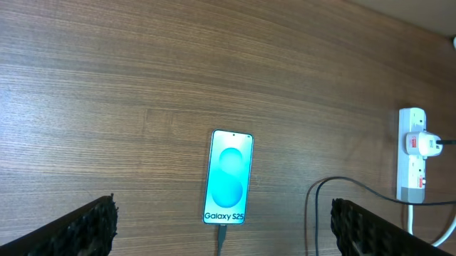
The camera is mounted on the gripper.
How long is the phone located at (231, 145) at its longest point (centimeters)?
14.4 centimeters

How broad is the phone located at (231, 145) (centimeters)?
6.8 centimeters

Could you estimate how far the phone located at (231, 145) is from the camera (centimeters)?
37.2 centimeters

